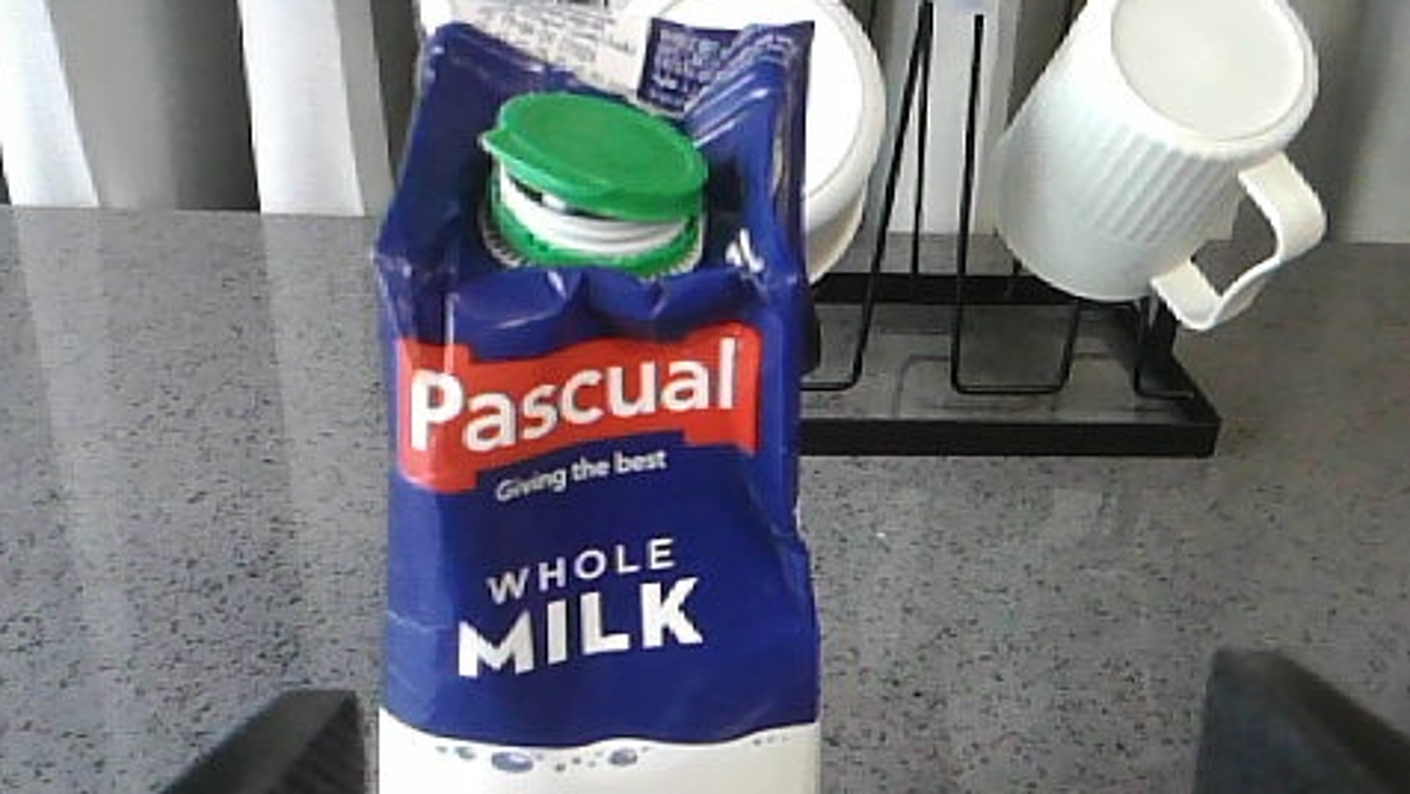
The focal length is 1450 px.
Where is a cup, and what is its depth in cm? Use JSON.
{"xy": [1174, 93], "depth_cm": 43.3}
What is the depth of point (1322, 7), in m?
0.686
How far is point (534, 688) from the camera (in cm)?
21.1
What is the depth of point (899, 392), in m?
0.540
